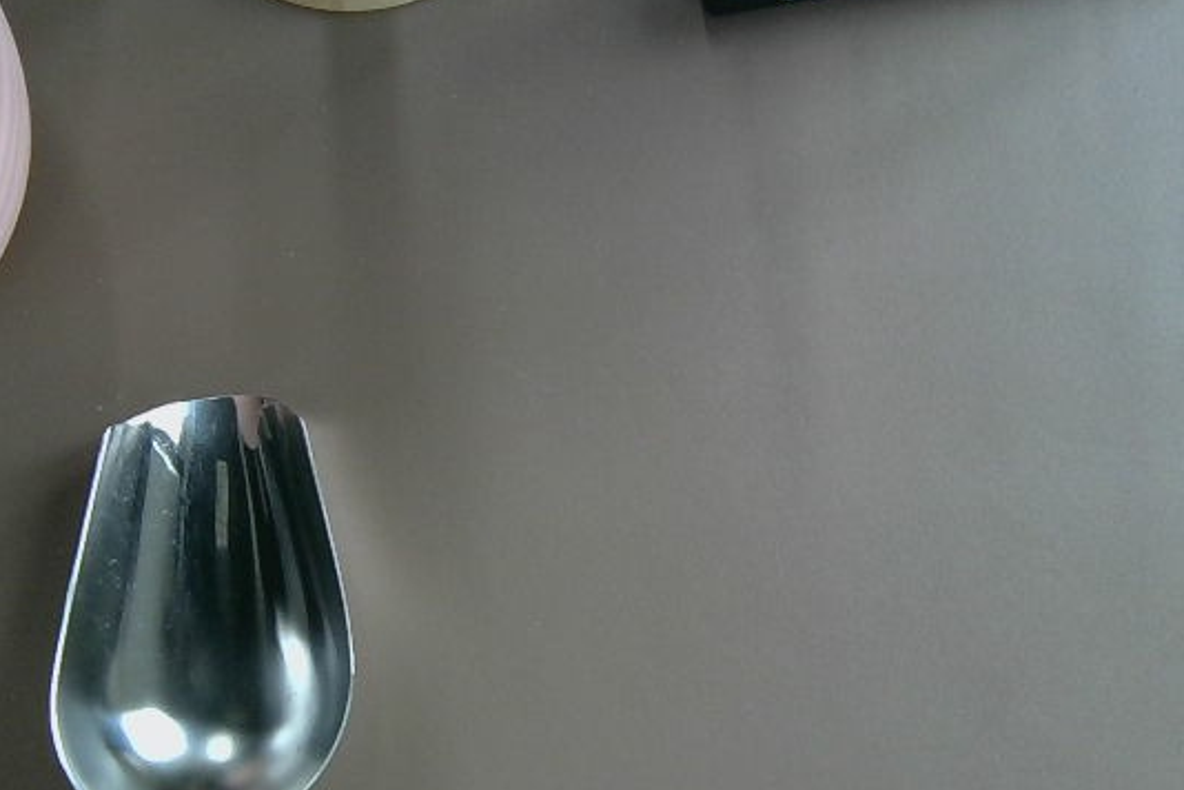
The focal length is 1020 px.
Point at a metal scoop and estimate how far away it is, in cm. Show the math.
Position in the image: (205, 666)
Opposite edges: (59, 651), (346, 704)
Apparent size = √((346 - 59)² + (704 - 651)²) = 292 px
Physical size ≈ 9.6 cm
Distance from the camera = focal length × physical size / apparent size = 1020 × 9.6 / 292 = 33.5 cm
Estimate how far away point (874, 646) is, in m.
0.359
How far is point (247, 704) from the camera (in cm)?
33.8
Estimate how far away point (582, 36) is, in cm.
37.7
